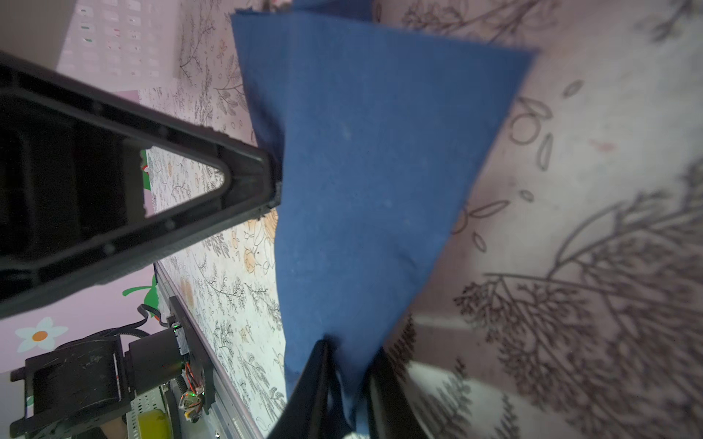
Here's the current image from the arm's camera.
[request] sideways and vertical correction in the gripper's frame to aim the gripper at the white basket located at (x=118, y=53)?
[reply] left by 0.183 meters; up by 0.106 meters
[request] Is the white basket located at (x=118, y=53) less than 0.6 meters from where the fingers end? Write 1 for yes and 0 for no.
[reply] 1
